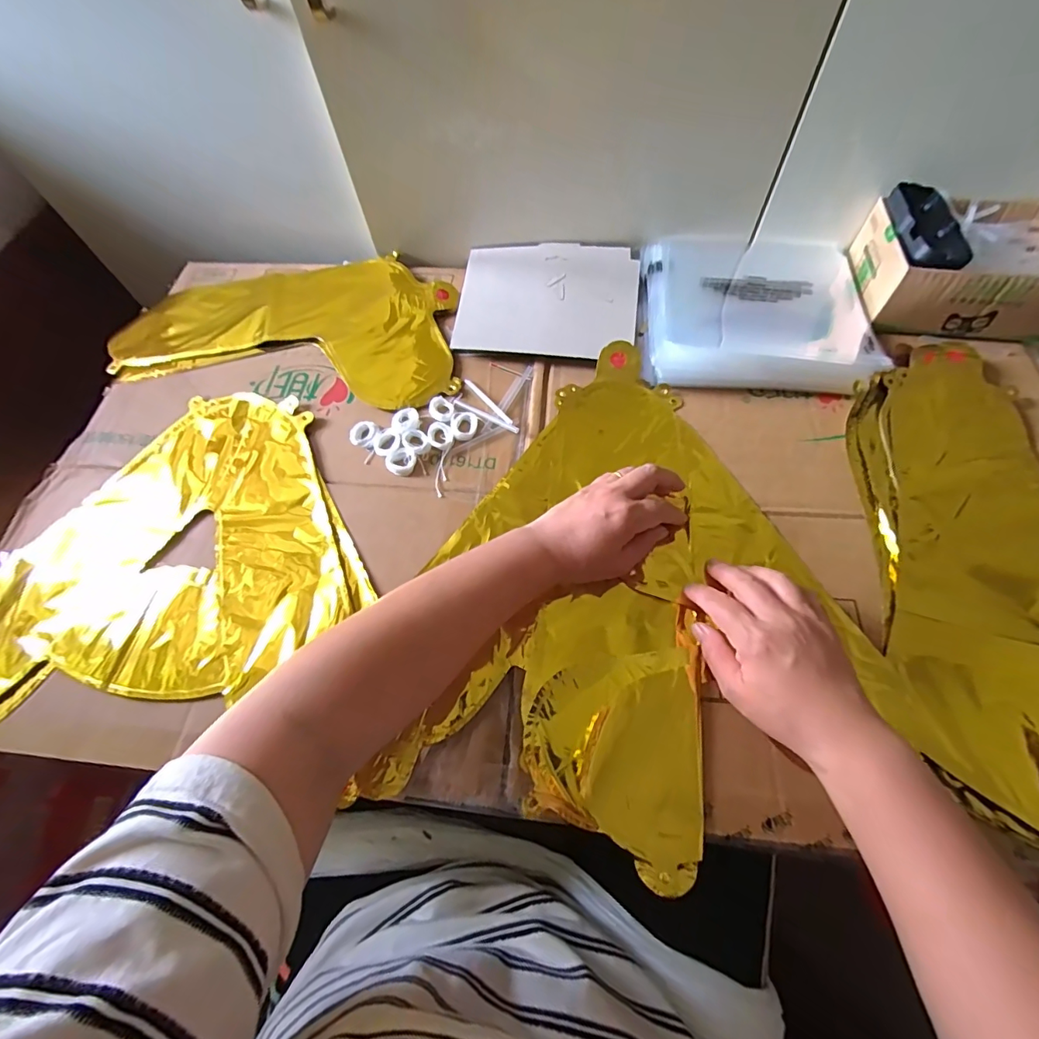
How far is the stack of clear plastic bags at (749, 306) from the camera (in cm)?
51.3
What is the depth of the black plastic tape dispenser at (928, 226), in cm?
46.8
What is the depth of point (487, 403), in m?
0.482
